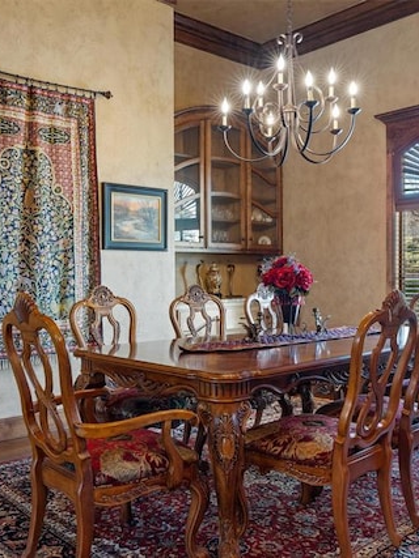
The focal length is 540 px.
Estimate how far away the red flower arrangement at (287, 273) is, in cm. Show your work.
Edges: (260, 276), (313, 276)
Physical size: about 28.3 cm
Size in the image = 313 - 260 = 53 px
Distance from the camera = focal length * physical size / size in the image = 540 * 28.3 / 53 = 288.3 cm
